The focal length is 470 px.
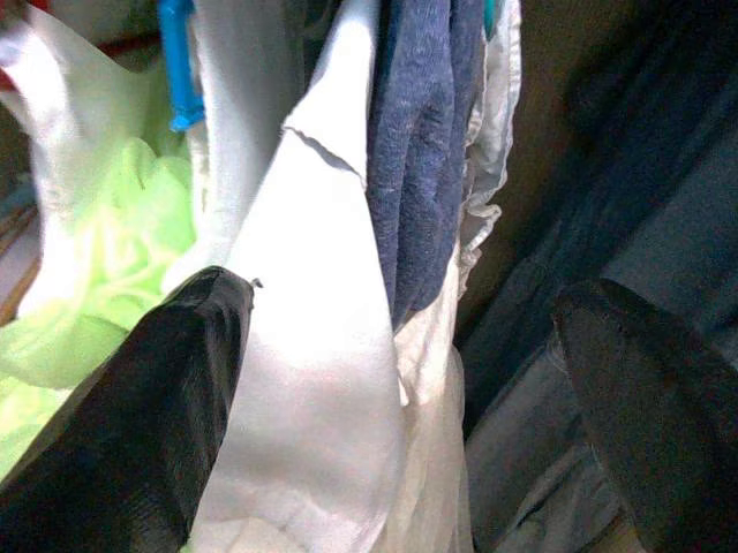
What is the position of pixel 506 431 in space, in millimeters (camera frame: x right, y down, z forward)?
(119, 138, 400)

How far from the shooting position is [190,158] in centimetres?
21.0

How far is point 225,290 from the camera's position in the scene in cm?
8.5

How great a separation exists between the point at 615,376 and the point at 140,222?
0.657ft

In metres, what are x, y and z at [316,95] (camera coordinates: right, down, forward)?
(-0.012, -0.040, 0.106)

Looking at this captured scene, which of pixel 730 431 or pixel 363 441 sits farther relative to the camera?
pixel 363 441

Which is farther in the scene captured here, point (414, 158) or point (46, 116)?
point (46, 116)

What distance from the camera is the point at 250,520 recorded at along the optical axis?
6.72 inches

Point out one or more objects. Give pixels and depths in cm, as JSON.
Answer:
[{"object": "blue-grey cloth", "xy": [414, 173], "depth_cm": 13.6}]

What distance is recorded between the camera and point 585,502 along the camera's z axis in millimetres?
327

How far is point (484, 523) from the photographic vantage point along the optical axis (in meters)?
0.425

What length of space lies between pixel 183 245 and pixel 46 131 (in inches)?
2.67

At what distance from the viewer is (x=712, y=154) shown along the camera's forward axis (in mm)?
253

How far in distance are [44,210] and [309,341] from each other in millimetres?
153

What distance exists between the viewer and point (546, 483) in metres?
0.358

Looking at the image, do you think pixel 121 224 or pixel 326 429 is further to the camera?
pixel 121 224

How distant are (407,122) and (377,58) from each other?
1.7 cm

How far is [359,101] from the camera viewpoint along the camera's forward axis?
10.7 cm
